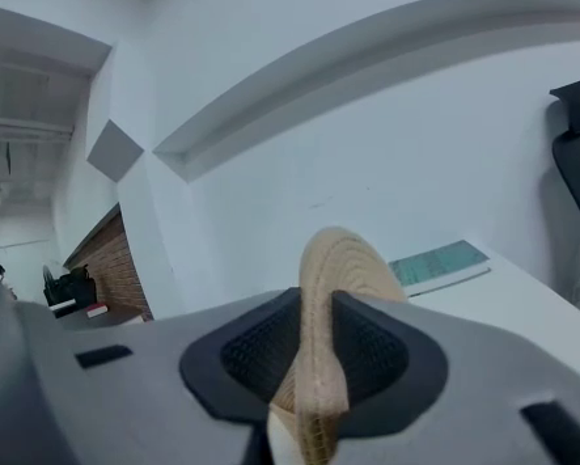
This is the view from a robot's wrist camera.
Next: the point at [347, 309] or the point at [413, 152], which is closer to the camera?
(a) the point at [347, 309] (b) the point at [413, 152]
Answer:
a
Determine the distance from the point at [241, 38] to the point at [347, 309].
(a) 79.9 centimeters (b) 144.9 centimeters
Answer:
a
Tell me the distance between the point at [447, 130] and the point at [203, 119].
(a) 20.2 centimeters (b) 9.9 centimeters (c) 41.6 centimeters (d) 85.5 centimeters
Answer:
d
Can you tell how far the point at [241, 38] is from the camera?
(a) 46.6 centimeters (b) 74.1 centimeters
Answer:
a
Of the point at [203, 119] and the point at [431, 189], which sits deeper in the scene?
(a) the point at [203, 119] (b) the point at [431, 189]
Answer:
a
How far into the scene is the point at [447, 130], counting from the camera?
(a) 200.5 centimeters (b) 42.4 centimeters (c) 92.2 centimeters (d) 435.8 centimeters
Answer:
b
What distance separates the point at [198, 32] from the camera?
(a) 53.0 centimeters (b) 90.7 centimeters (c) 30.9 centimeters (d) 18.1 centimeters
Answer:
a
How distant is the point at [413, 152] from the point at [431, 189]?
(a) 23.5 centimeters (b) 12.6 centimeters
Answer:
b
